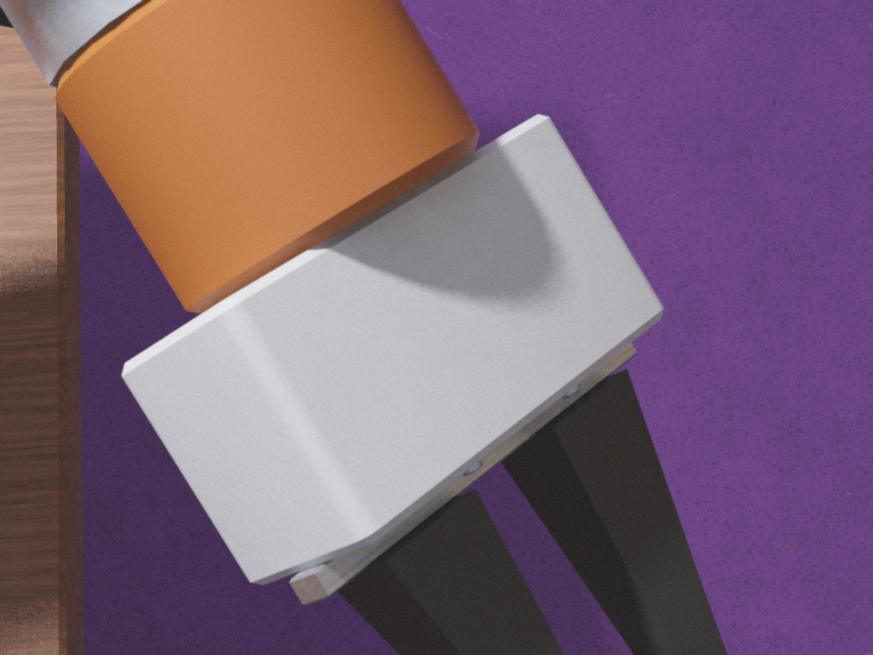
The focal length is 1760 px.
### The spot at (844, 194) is further than the spot at (202, 181) by how much?
0.890 m.

### Could you estimate how far the spot at (709, 652) is from the camera?
0.391 m.

### Tell me how far into the scene the spot at (618, 602) sits, measured from the camera.
0.388 m.

### distance camera the spot at (753, 569)
1.142 m.

### How far does the camera sit from the spot at (599, 582)?
0.389 m.

### Camera distance of the spot at (866, 131)?
1.245 m.

